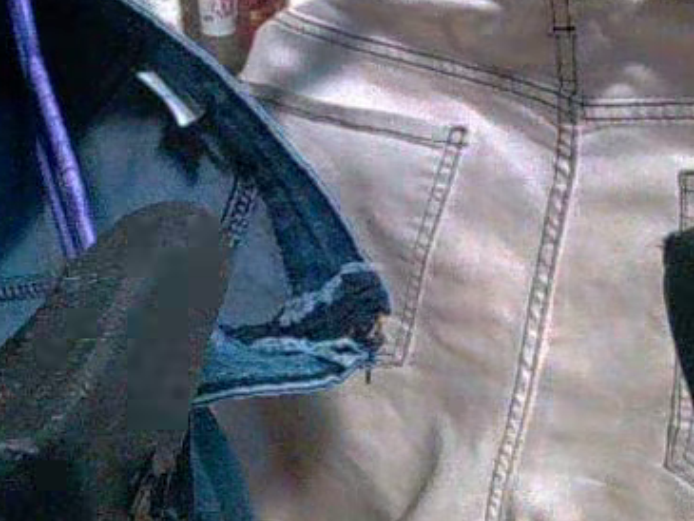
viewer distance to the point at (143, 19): 0.245 meters
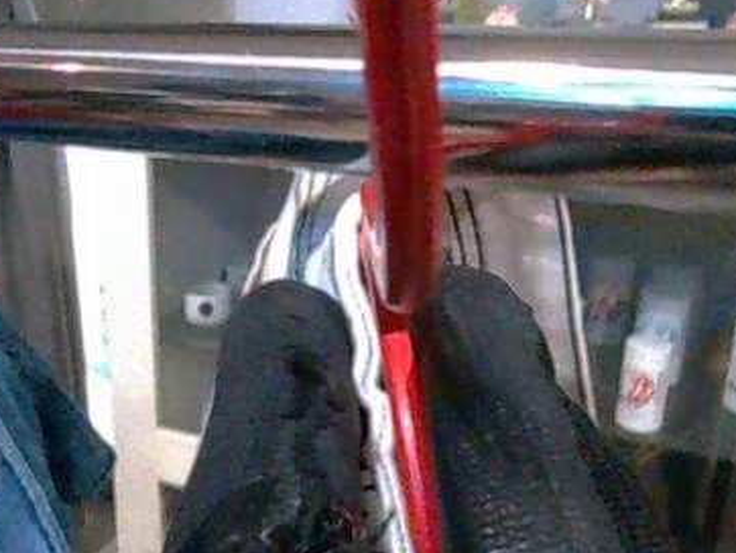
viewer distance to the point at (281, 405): 0.072 meters
